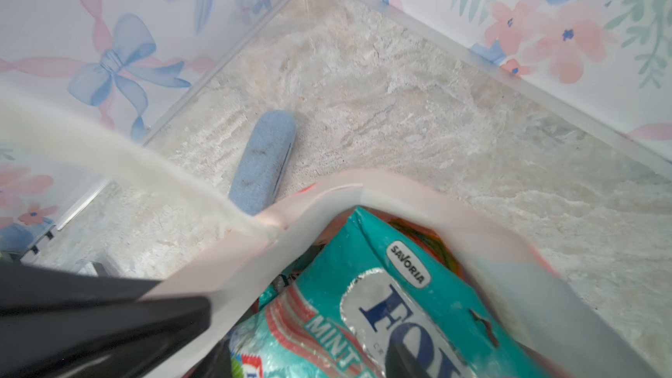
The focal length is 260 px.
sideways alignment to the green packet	right: 3.1cm
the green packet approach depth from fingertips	2.9cm
